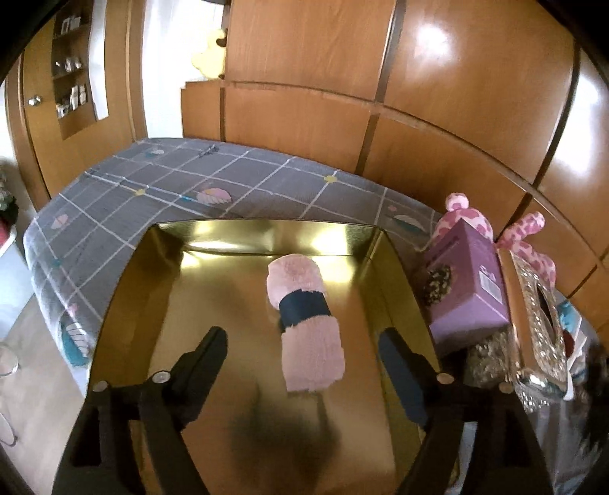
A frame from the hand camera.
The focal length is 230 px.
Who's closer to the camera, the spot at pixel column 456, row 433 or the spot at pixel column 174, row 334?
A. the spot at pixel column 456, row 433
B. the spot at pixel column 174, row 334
A
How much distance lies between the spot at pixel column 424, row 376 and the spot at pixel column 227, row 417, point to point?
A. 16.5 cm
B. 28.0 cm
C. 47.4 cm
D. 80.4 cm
A
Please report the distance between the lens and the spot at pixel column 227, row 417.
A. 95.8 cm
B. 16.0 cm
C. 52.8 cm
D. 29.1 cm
B
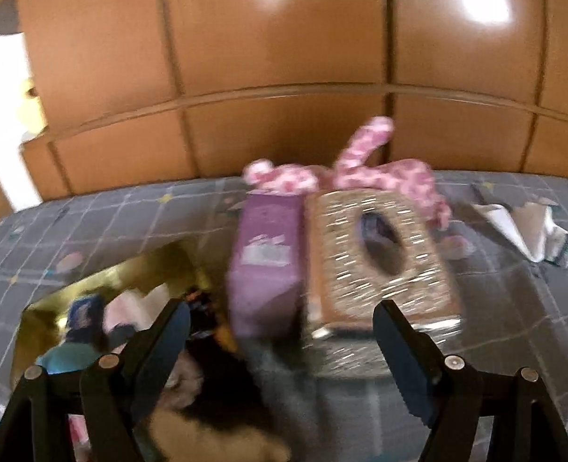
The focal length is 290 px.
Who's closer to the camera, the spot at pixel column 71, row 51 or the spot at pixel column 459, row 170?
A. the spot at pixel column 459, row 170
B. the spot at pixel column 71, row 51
B
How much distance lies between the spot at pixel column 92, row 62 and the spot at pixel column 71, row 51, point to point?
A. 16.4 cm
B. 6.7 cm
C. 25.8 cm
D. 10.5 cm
B
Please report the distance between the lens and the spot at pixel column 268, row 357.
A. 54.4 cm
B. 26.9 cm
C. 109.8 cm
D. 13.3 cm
B
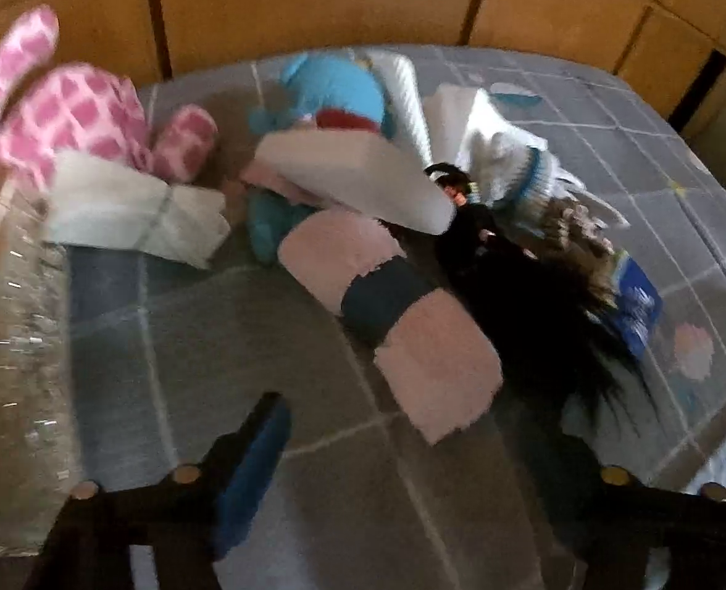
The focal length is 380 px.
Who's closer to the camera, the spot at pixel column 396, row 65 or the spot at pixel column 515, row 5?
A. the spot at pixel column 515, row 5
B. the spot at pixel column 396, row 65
B
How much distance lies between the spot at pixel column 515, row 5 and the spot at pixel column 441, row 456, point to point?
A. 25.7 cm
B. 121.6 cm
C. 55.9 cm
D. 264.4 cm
C
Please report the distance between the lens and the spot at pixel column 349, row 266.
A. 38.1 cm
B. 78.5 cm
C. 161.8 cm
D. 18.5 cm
D
